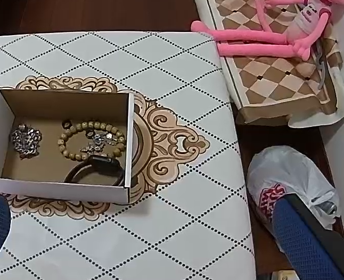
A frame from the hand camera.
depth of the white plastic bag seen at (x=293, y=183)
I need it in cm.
About 75.0 cm.
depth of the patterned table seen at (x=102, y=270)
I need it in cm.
About 35.1 cm.
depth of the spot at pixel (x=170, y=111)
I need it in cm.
About 45.6 cm.
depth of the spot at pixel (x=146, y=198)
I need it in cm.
About 39.6 cm.
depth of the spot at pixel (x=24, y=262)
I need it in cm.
About 34.0 cm.
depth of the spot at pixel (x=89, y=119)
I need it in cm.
About 42.7 cm.
